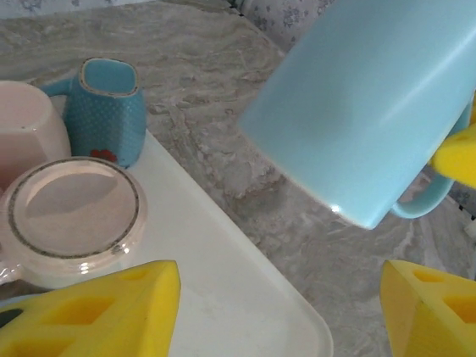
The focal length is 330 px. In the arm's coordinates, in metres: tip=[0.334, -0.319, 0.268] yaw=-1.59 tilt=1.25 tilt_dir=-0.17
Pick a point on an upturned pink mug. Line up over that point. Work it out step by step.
Upturned pink mug: pixel (73, 214)
Where the gripper would land: below the picture
Gap right in the picture ≈ -0.084 m
Gap up in the picture ≈ 0.075 m
Picture right, in the arm's axes = (cos(yaw), sin(yaw)) = (cos(-1.59), sin(-1.59)) = (-0.019, -1.000)
Picture up, in the arm's axes = (-sin(yaw), cos(yaw)) = (1.000, -0.019)
Move = gap right * picture right + gap up * picture up = -0.084 * (-0.019, -1.000) + 0.075 * (1.000, -0.019) = (0.077, 0.083) m
Target = tip + move = (0.334, -0.319) + (0.077, 0.083) = (0.411, -0.236) m
Distance to move = sqrt(0.077^2 + 0.083^2) = 0.113 m
Lined up to begin with (within 0.02 m)? 0.113 >= 0.02, so no
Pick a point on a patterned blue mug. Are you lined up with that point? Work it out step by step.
Patterned blue mug: pixel (106, 110)
Where the gripper would land: below the picture
Gap right in the picture ≈ -0.104 m
Gap up in the picture ≈ 0.193 m
Picture right, in the arm's axes = (cos(yaw), sin(yaw)) = (cos(-1.59), sin(-1.59)) = (-0.019, -1.000)
Picture up, in the arm's axes = (-sin(yaw), cos(yaw)) = (1.000, -0.019)
Move = gap right * picture right + gap up * picture up = -0.104 * (-0.019, -1.000) + 0.193 * (1.000, -0.019) = (0.195, 0.100) m
Target = tip + move = (0.334, -0.319) + (0.195, 0.100) = (0.529, -0.219) m
Distance to move = sqrt(0.195^2 + 0.100^2) = 0.219 m
Lined up (within 0.02 m)? 0.219 >= 0.02, so no
